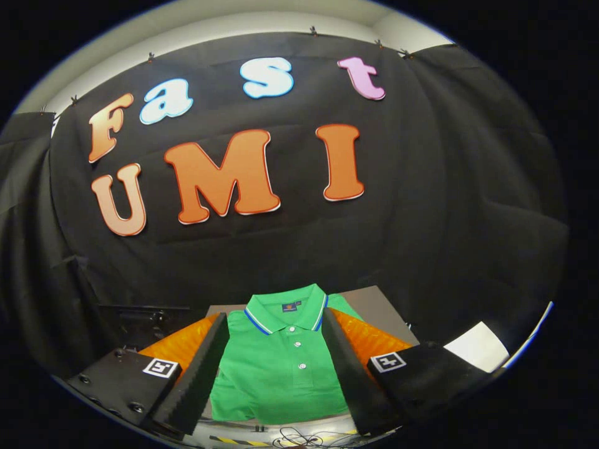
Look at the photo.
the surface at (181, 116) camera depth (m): 0.505
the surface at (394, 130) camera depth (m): 0.650
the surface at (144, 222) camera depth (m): 0.581
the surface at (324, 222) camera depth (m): 0.703
